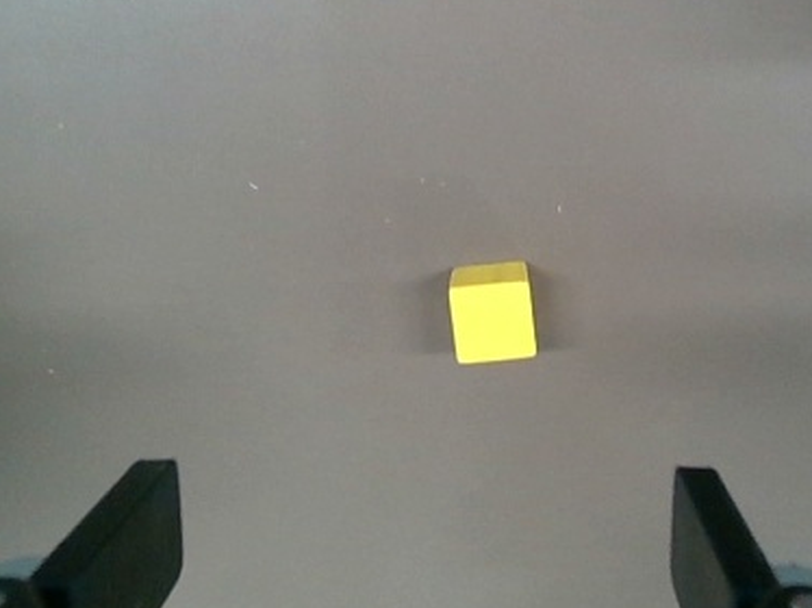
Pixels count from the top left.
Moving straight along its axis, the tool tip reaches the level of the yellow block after 13.4 inches.
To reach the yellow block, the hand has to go right.
